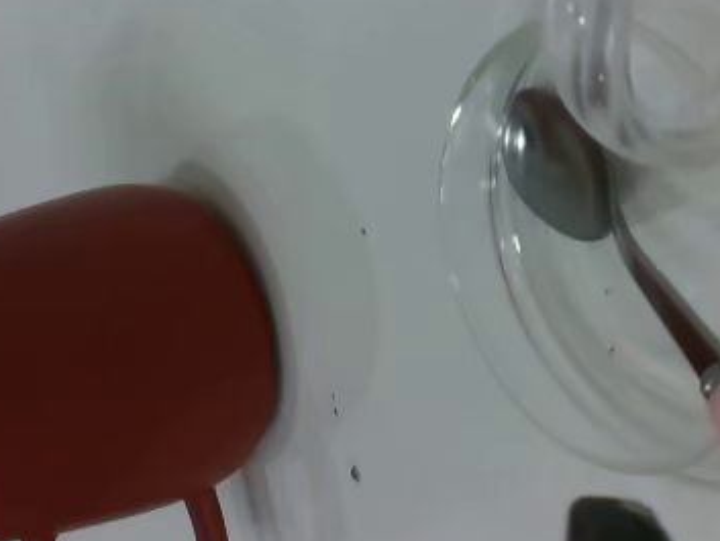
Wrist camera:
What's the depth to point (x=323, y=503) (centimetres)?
Maybe 33.7 centimetres.
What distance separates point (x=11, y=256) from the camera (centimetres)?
Point (x=11, y=256) sits about 31.0 centimetres away.
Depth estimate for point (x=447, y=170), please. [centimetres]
Close to 25.7 centimetres.
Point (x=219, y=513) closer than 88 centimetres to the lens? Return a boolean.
True
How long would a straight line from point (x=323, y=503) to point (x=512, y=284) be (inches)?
I get 4.5 inches.
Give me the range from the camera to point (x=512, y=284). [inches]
Roughly 9.8 inches from the viewpoint.
